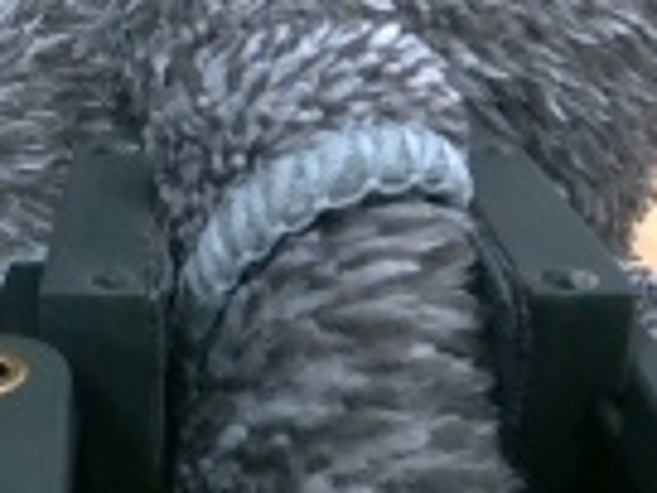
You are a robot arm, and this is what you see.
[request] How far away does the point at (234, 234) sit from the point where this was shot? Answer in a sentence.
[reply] Looking through the camera, the point at (234, 234) is about 3.2 inches away.
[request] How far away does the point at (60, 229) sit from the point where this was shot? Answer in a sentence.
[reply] The picture puts the point at (60, 229) at a depth of 3.1 inches.
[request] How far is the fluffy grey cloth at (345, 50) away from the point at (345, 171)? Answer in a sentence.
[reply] The vector from the fluffy grey cloth at (345, 50) to the point at (345, 171) has a length of 0.4 inches.
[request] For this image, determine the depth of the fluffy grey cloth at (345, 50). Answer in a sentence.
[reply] Seen from the camera, the fluffy grey cloth at (345, 50) lies at a depth of 3.4 inches.
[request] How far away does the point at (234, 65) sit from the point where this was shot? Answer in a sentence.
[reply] In camera coordinates, the point at (234, 65) has a depth of 3.4 inches.
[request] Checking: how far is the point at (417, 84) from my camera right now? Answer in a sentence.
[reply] From the lens, the point at (417, 84) is about 3.4 inches away.
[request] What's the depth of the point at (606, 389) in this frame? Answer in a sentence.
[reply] The camera sees the point at (606, 389) at a depth of 3.1 inches.
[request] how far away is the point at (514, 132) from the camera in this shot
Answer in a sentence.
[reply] The range from the camera to the point at (514, 132) is 3.9 inches.
